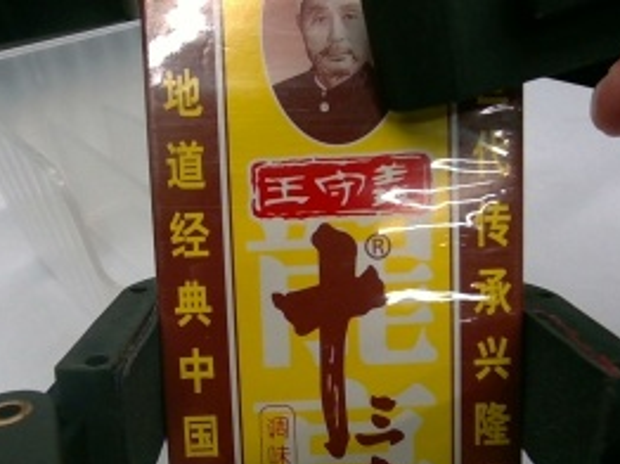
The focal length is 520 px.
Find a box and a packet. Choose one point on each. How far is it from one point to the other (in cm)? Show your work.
Box: pixel (46, 98), depth ≈ 24.1 cm
Packet: pixel (337, 204), depth ≈ 7.3 cm
Difference in the image plane ≈ 14.2 cm
Depth difference = 24.1 - 7.3 = 16.8 cm
Total distance = √(difference in the image plane² + depth difference²) = √(14.2² + 16.8²) = 22.0 cm
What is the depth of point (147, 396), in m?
0.07
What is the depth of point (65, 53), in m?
0.24
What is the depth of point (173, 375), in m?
0.08
